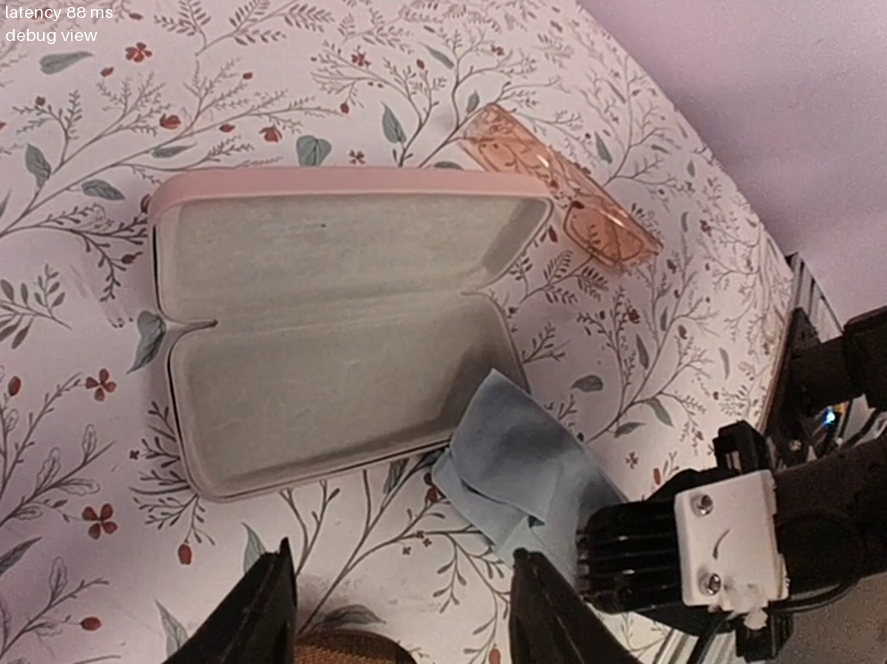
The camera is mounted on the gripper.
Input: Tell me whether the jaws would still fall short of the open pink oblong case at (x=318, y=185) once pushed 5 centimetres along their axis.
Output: yes
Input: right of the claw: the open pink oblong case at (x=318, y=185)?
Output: no
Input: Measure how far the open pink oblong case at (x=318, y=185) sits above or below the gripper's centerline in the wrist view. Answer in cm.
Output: 5.7 centimetres up
